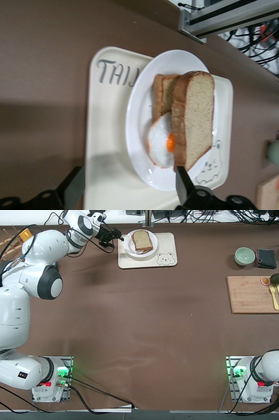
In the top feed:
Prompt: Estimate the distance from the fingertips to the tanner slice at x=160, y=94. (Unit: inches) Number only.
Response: 4.7

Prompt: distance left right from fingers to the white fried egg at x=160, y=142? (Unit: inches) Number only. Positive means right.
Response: +1.5

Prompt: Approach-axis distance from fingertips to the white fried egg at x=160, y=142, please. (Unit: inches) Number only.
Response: 3.4

